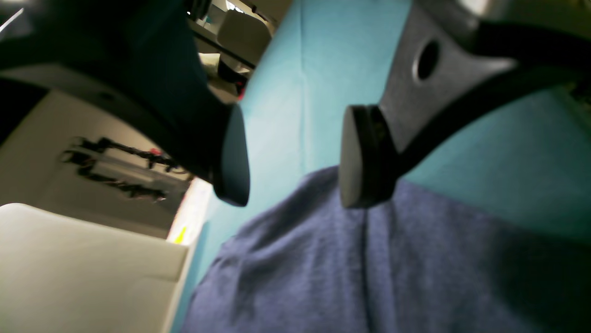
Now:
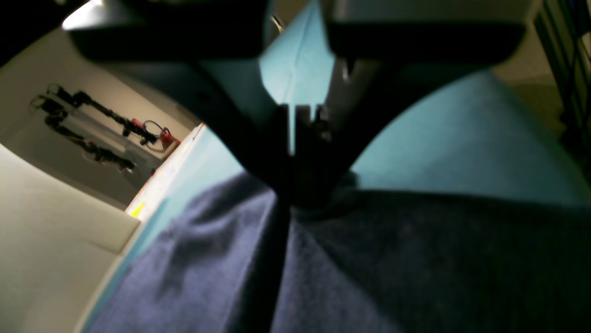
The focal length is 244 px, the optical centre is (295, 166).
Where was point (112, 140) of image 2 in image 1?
[141, 175]
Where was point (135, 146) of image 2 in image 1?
[162, 175]
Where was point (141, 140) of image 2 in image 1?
[165, 168]
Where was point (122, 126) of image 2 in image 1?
[146, 160]
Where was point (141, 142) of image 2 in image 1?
[166, 170]
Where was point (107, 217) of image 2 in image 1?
[159, 250]
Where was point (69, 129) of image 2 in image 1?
[101, 175]
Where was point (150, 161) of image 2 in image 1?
[178, 185]
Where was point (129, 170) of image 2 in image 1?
[162, 199]
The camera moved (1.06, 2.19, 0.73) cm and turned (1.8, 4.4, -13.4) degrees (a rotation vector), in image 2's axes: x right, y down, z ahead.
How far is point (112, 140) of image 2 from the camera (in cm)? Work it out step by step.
Match in image 1: (141, 175)
Lens distortion: small
Without the rotation = (141, 175) rotated by (-1.8, -4.4, 13.4) degrees = (115, 143)
Parallax in x = 115 - 112 = 3 px, too small to triangulate
Estimated depth ≈ 166.8 cm
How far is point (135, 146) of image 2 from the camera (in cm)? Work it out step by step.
Match in image 1: (162, 175)
Lens distortion: small
Without the rotation = (162, 175) rotated by (-1.8, -4.4, 13.4) degrees = (138, 148)
Parallax in x = 138 - 135 = 3 px, too small to triangulate
Estimated depth ≈ 176.9 cm
